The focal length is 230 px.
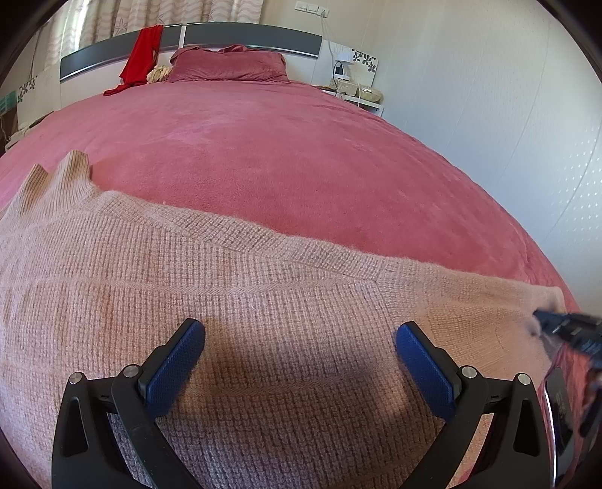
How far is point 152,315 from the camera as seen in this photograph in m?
0.104

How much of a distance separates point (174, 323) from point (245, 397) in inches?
2.07

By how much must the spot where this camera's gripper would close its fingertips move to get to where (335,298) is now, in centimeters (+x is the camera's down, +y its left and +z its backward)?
(-0.9, -2.0, -0.2)

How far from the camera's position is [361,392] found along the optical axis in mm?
100

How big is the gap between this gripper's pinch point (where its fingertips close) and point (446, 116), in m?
1.541

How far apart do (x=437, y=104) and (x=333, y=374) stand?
5.357 feet

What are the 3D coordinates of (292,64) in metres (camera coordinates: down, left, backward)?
(-1.354, 0.060, -1.262)

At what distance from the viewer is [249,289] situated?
12.7cm

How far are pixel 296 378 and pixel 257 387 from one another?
0.019 metres

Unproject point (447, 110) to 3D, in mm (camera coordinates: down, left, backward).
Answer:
(-879, -892, -1015)

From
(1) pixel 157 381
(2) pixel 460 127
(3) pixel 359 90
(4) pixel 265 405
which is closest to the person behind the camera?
(1) pixel 157 381

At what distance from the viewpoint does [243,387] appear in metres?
0.092

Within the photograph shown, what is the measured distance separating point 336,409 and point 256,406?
0.038 metres

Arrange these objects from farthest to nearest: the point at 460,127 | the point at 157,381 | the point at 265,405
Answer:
the point at 460,127 → the point at 265,405 → the point at 157,381

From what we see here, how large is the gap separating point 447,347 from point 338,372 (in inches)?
3.05

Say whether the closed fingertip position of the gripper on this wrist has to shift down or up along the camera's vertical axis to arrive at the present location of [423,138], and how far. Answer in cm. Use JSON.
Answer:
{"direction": "up", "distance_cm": 79.6}

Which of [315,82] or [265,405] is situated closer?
[265,405]

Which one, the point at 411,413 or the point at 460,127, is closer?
the point at 411,413

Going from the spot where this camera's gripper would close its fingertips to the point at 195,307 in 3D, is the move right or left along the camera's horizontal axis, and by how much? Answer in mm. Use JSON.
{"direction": "left", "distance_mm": 57}

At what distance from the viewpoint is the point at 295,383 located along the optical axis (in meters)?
0.098

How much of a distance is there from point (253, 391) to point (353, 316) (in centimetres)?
6.8

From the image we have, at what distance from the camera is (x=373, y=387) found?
10.2 centimetres

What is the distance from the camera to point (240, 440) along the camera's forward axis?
0.075m

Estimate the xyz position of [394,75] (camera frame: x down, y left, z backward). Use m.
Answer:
(-1.356, -0.704, -1.277)

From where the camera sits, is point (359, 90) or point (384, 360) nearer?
point (384, 360)

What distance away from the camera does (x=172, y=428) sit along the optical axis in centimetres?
7.0

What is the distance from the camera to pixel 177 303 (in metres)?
0.113
